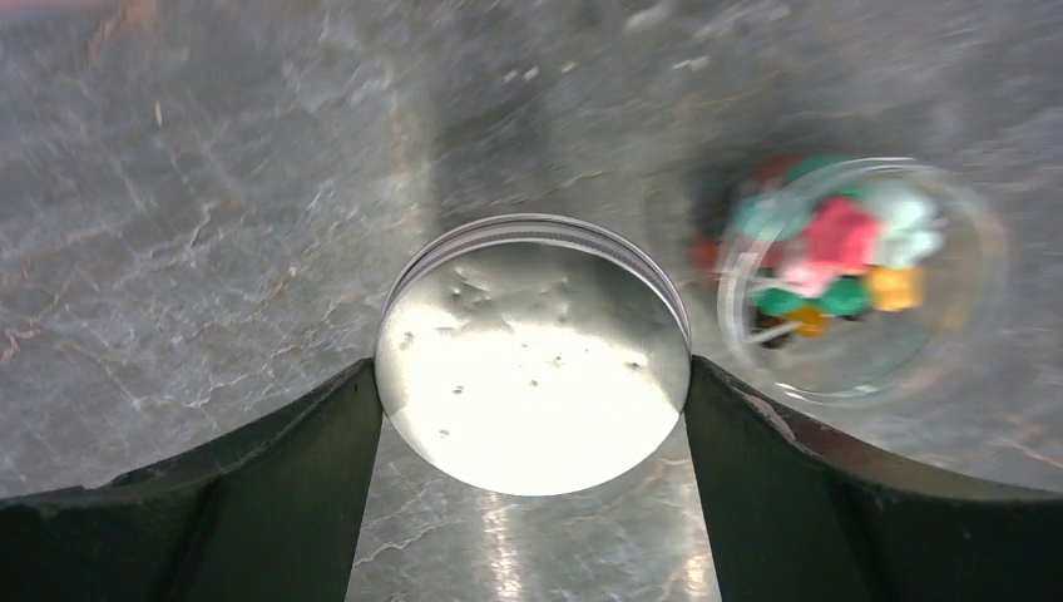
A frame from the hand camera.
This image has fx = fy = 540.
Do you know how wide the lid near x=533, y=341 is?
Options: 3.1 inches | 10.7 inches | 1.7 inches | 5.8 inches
3.1 inches
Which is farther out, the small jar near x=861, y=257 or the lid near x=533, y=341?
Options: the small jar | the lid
the small jar
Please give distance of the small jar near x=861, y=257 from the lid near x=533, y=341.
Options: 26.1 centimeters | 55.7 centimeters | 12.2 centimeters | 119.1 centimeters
12.2 centimeters
